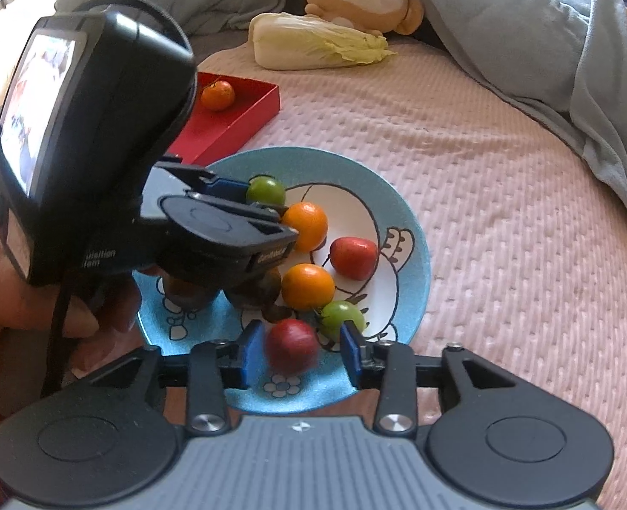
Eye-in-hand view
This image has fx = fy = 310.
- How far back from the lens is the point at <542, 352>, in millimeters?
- About 185 mm
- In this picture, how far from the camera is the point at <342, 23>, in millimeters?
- About 387 mm
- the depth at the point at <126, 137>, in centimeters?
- About 6.6 cm
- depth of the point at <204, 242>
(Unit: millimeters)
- About 104 mm
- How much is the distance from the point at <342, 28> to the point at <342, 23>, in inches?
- About 2.3 in
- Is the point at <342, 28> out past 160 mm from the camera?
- Yes
